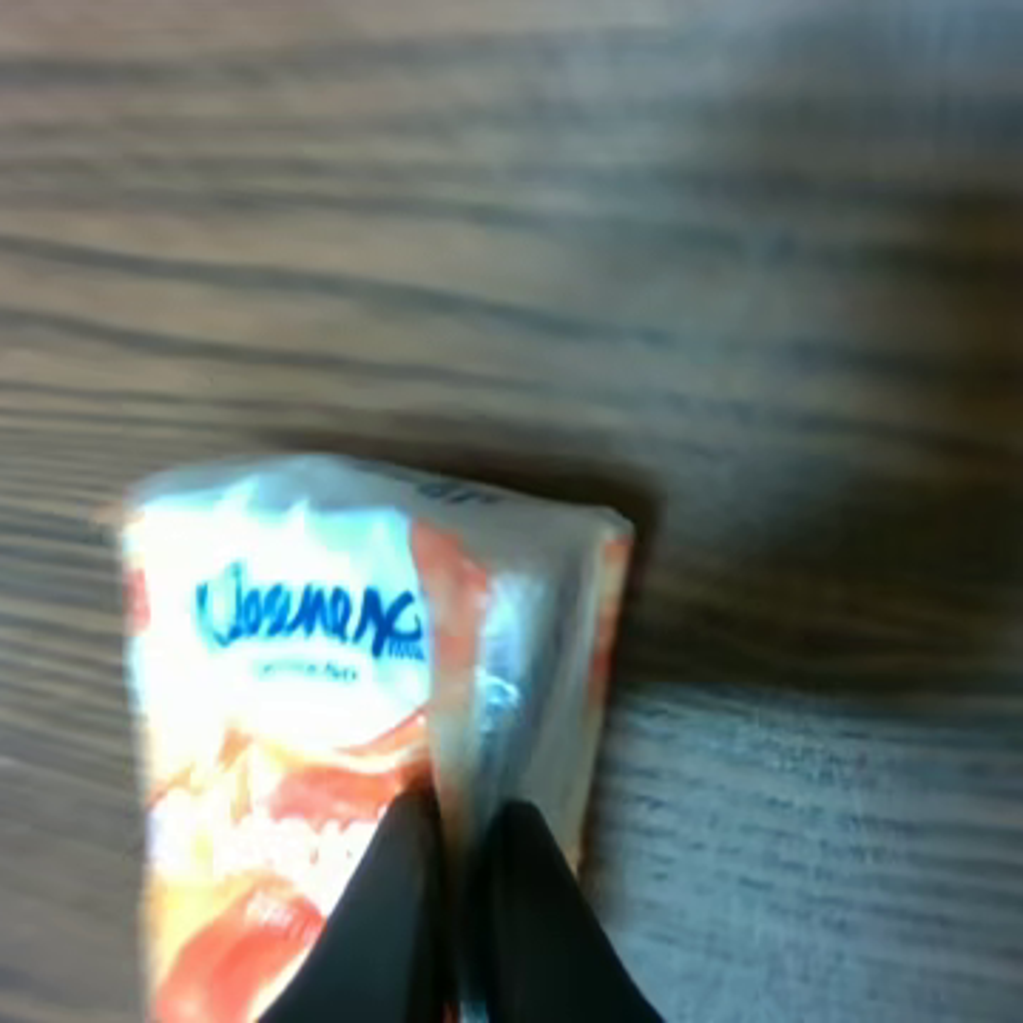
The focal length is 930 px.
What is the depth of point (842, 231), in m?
0.09
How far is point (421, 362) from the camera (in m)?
0.10
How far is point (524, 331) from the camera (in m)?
0.10
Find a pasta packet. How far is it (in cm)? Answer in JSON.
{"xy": [376, 601], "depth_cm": 9.5}
